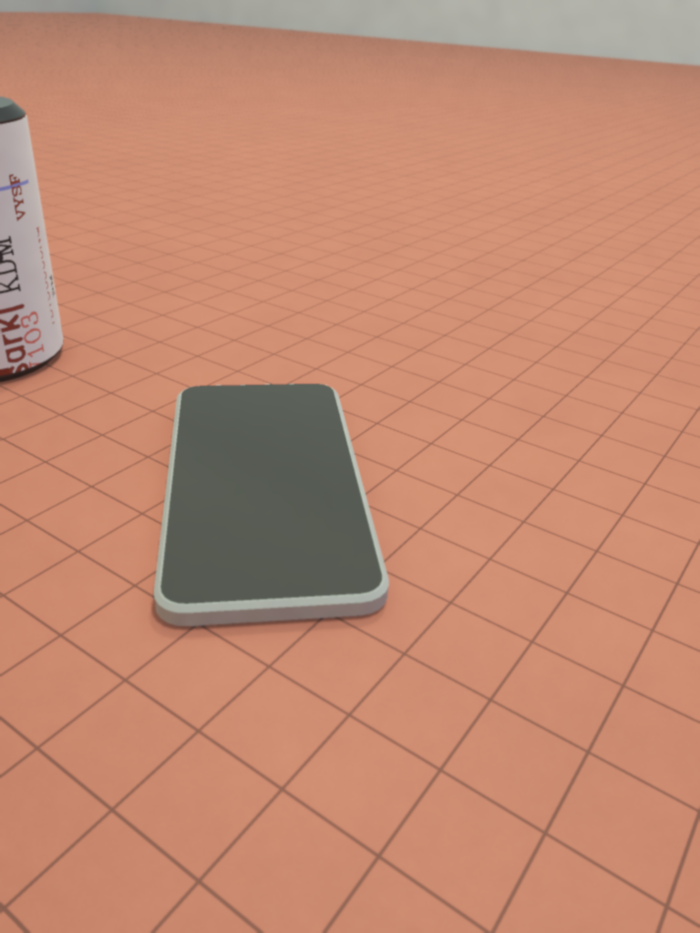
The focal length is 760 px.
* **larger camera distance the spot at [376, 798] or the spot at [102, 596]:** The spot at [102, 596]
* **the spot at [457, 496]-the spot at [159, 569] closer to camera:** The spot at [159, 569]
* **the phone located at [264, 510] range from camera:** 25.2 cm
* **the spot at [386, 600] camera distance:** 22.7 cm
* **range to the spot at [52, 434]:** 30.4 cm
